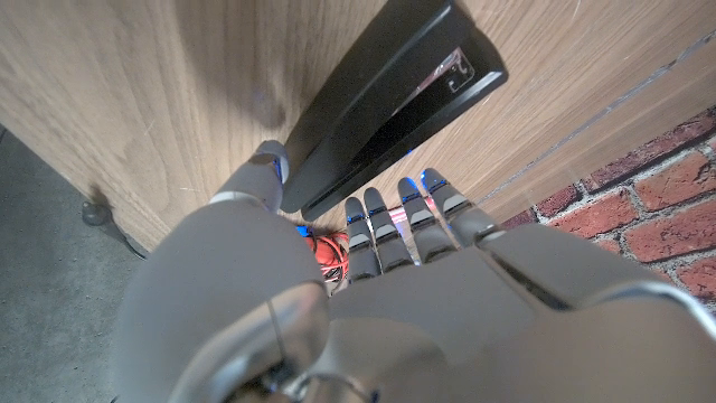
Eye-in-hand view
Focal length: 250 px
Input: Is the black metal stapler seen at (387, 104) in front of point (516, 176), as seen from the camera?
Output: yes
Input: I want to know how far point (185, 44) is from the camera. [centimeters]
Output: 10.3 cm
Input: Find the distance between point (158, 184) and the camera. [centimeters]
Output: 16.5 cm
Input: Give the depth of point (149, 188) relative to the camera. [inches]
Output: 6.6 in
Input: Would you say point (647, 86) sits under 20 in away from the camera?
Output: yes
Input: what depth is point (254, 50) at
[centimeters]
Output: 11.3 cm
